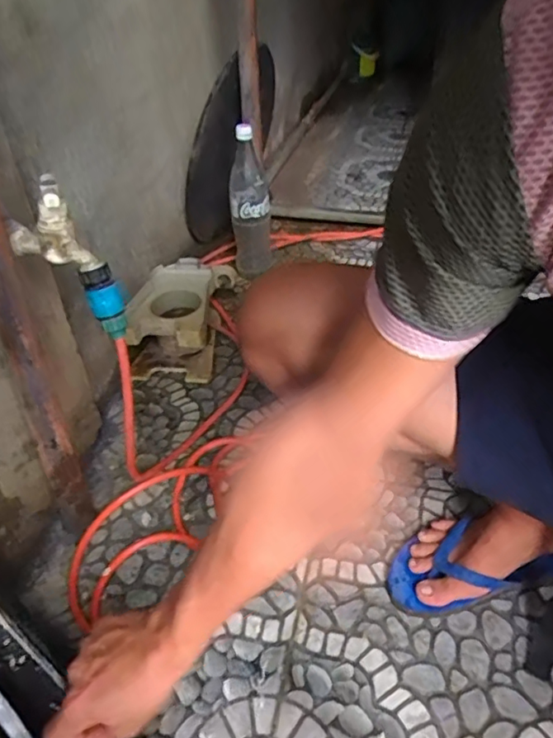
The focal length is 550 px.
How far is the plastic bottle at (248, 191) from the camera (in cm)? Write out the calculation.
Opposite edges: (241, 123), (257, 276)
True size ≈ 32.9 cm
Size in pixels = √((257 − 241)² + (276 − 123)²) = 154 px
Depth = focal length × true size / size in pixels = 550 × 32.9 / 154 = 117.5 cm
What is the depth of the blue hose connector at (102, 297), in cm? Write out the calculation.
Opposite edges: (94, 268), (118, 339)
True size ≈ 7.7 cm
Size in pixels = √((118 − 94)² + (339 − 268)²) = 75 px
Depth = focal length × true size / size in pixels = 550 × 7.7 / 75 = 56.5 cm
